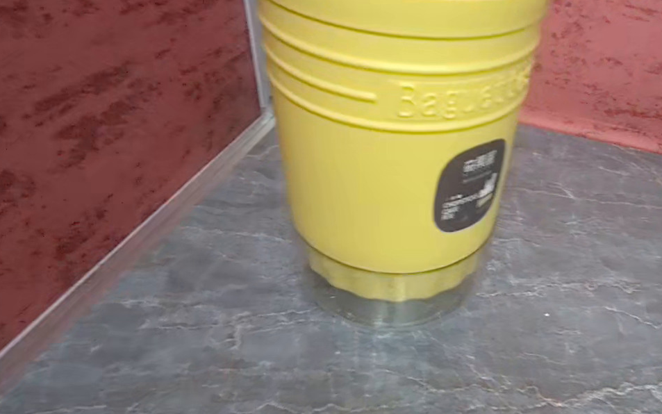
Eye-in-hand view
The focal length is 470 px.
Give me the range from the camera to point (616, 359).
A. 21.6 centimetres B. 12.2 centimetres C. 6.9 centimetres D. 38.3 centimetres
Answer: A.
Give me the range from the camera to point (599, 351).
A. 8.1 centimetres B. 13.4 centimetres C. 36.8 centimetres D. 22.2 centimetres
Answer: D.
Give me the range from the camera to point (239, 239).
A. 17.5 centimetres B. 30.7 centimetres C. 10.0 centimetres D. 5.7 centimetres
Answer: B.
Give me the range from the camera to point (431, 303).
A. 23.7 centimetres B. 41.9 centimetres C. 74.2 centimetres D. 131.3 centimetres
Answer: A.
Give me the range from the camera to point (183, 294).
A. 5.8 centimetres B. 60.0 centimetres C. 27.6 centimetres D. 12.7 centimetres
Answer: C.
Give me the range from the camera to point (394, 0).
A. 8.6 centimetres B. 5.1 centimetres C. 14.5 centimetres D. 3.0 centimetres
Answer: C.
